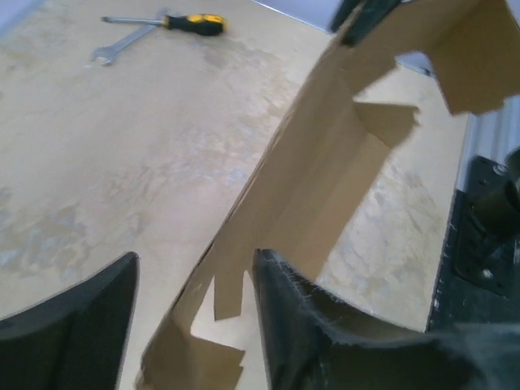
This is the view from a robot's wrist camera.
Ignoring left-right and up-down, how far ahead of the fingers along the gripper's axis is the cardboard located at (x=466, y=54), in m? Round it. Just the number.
0.13
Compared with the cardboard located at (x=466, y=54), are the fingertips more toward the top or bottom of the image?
bottom
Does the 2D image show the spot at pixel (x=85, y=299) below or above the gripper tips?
below
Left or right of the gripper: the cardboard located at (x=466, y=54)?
right
